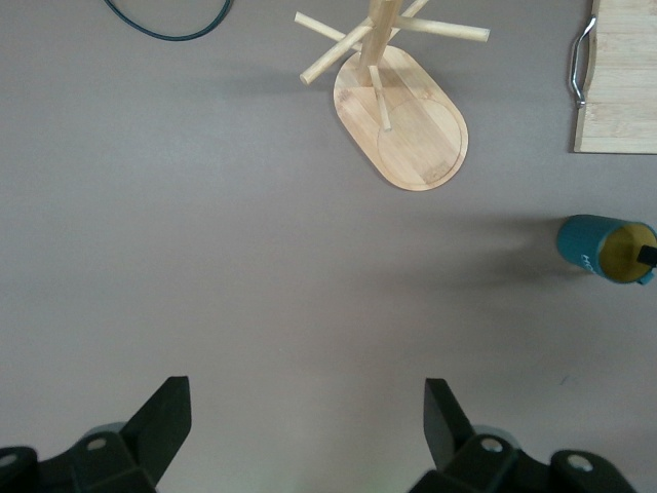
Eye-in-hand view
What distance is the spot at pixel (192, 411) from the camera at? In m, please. Maybe 0.655 m.
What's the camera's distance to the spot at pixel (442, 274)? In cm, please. Approximately 60.9 cm.
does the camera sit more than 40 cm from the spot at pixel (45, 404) yes
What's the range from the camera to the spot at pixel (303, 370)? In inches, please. Roughly 25.2 in from the viewpoint.
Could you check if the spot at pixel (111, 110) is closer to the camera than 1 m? yes
